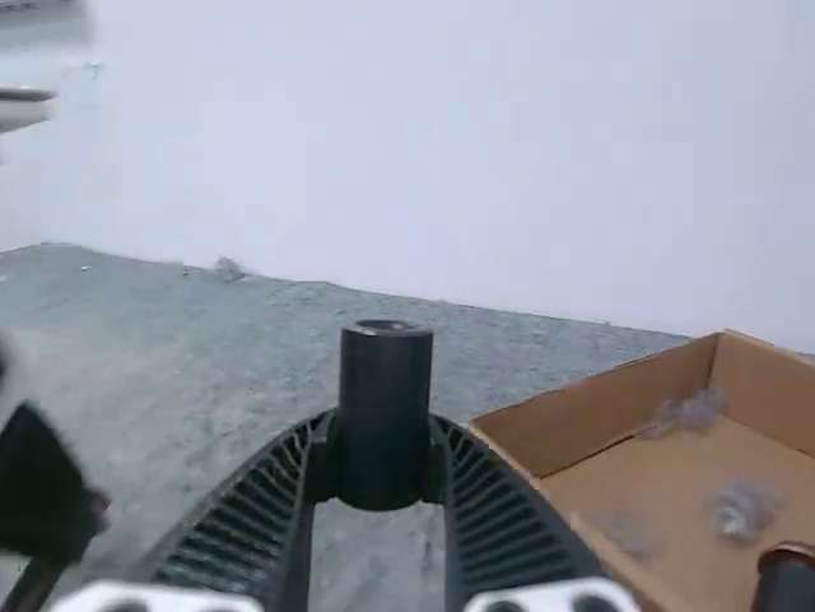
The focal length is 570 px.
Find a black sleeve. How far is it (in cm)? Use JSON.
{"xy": [385, 400], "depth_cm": 11.6}
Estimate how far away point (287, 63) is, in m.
0.57
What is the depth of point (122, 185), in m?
0.68
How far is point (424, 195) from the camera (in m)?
0.55
